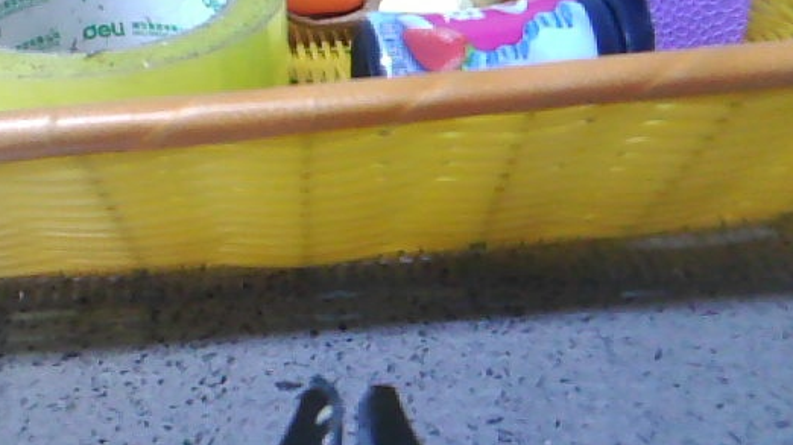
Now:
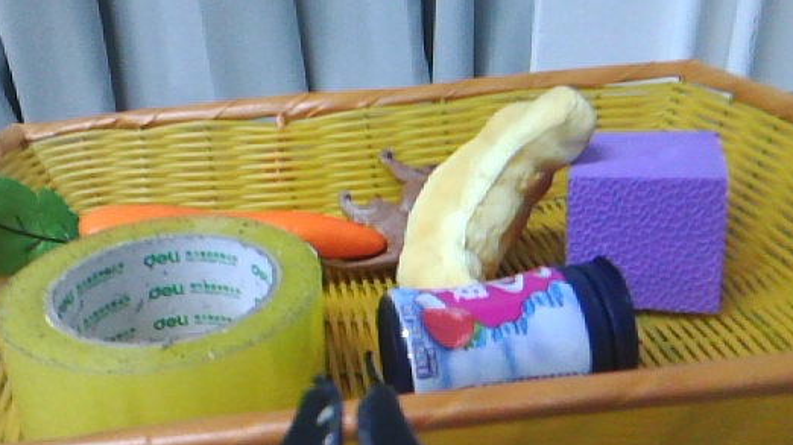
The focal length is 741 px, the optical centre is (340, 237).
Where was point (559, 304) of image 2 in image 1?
[568, 25]
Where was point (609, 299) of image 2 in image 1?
[627, 22]
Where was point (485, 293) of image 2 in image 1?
[480, 15]
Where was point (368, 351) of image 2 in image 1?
hidden
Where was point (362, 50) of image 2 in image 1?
out of view
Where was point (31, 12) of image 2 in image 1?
out of view
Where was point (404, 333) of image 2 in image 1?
[384, 59]
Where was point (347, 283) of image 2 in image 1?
[317, 44]
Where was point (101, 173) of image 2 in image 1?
out of view
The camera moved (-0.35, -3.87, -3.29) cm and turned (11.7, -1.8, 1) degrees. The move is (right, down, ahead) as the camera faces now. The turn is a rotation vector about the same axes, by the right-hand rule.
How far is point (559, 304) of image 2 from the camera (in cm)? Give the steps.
Same point in image 1: (568, 25)
Lens distortion: small
Corrected for the turn = (568, 25) rotated by (-11.7, 1.8, -1) degrees = (583, 176)
Disparity in y = 176 - 304 = -128 px
Pixels from centre = 176 - 237 = -61 px
Depth = (focal length × move down - pixels from centre × move ahead) / disparity = (741 × (-3.87) - (-61) × (-3.29)) / (-128) = (-2867.67 - 200.69) / (-128) = -3068.36 / (-128) = 24.0 cm
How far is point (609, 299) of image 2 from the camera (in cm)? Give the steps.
Same point in image 1: (627, 22)
Lens distortion: small
Corrected for the turn = (627, 22) rotated by (-11.7, 1.8, -1) degrees = (640, 172)
Disparity in y = 172 - 299 = -127 px
Pixels from centre = 172 - 237 = -65 px
Depth = (focal length × move down - pixels from centre × move ahead) / disparity = (741 × (-3.87) - (-65) × (-3.29)) / (-127) = (-2867.67 - 213.85) / (-127) = -3081.52 / (-127) = 24.3 cm
